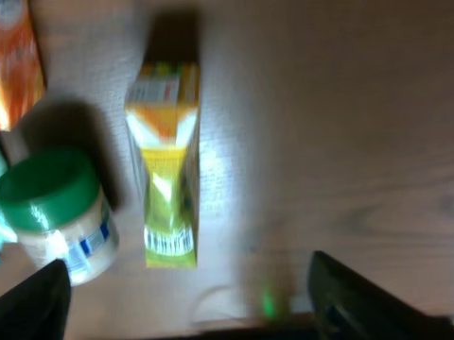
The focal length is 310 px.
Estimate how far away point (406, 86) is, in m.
0.196
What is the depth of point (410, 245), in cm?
28.3
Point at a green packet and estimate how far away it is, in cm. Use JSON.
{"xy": [163, 103], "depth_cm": 15.2}
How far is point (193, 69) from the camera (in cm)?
18.6
